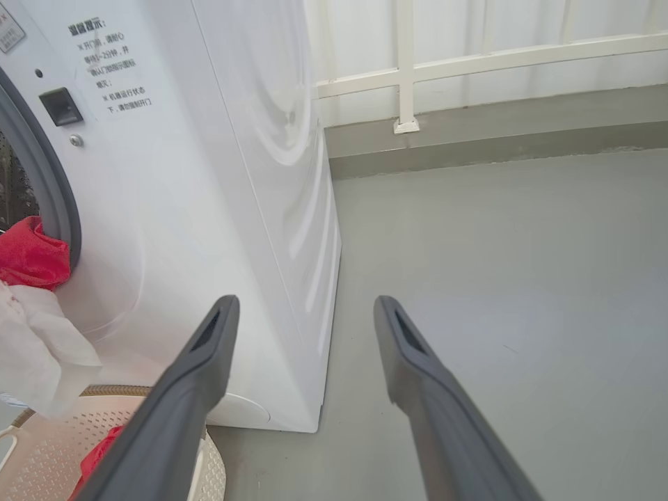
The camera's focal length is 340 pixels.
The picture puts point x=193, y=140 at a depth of 21.1 cm.
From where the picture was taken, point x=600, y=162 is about 99.7 cm away.
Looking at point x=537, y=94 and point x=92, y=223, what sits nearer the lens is point x=92, y=223.
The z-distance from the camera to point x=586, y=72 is 117.4 cm.
